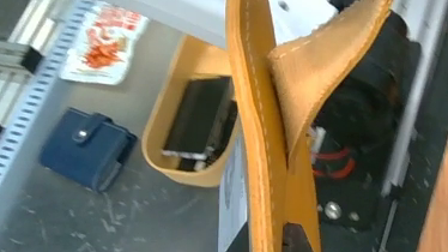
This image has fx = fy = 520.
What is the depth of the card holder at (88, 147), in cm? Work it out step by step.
Real span ≈ 7.7 cm
Opposite edges: (72, 179), (104, 115)
Span in pixels = √((104 − 72)² + (179 − 115)²) = 72 px
Depth = focal length × real span ÷ span in pixels = 520 × 7.7 ÷ 72 = 55.6 cm
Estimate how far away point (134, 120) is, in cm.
58.9
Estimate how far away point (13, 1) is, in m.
2.175
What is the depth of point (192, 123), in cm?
54.0
